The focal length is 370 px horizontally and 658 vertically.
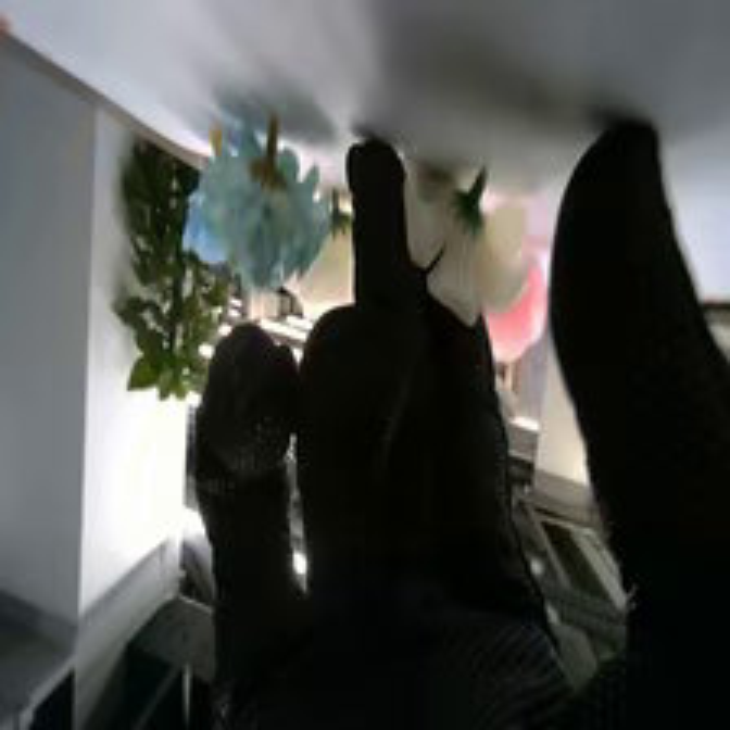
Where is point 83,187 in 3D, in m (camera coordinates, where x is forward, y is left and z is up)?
(2.485, 1.946, 0.668)

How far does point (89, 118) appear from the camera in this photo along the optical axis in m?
2.474

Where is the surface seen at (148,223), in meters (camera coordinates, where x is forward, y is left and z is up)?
(2.819, 1.701, 0.601)

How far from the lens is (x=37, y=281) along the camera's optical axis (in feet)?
8.163

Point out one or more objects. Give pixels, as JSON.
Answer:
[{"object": "pale blue flower", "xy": [272, 213]}, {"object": "soft pink bloom", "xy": [516, 317]}]

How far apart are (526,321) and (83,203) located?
312.5 cm

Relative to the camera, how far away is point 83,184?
8.150 feet

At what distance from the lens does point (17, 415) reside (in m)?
2.507

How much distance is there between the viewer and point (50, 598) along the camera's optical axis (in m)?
2.545

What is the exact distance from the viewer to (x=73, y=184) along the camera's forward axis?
2481 mm

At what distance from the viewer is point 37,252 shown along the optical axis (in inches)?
97.72

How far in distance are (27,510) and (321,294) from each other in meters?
3.343

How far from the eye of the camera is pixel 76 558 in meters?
2.546
